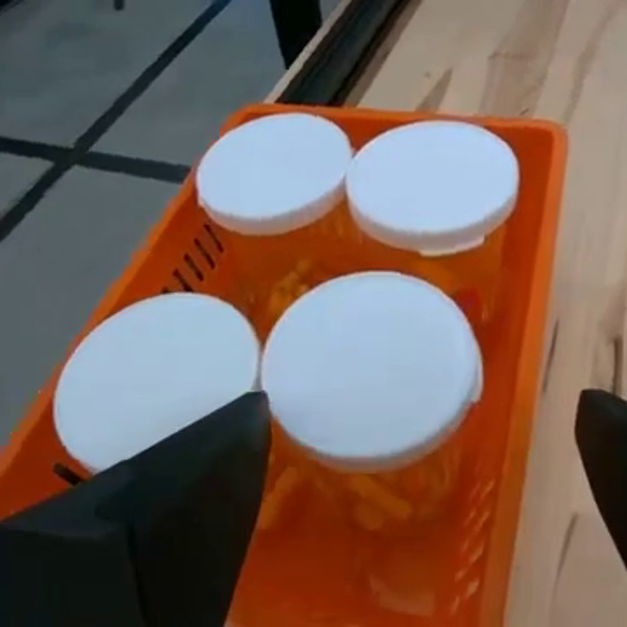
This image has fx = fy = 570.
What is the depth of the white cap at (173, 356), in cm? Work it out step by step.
True size ≈ 4.3 cm
Endpoints: (57, 422), (242, 319)
Size in the image = √((242 - 57)² + (422 - 319)²) = 212 px
Distance = focal length · true size / size in the image = 570 · 4.3 / 212 = 11.6 cm
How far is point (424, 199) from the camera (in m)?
0.140
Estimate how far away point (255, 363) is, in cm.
11.7
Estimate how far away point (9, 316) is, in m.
1.358
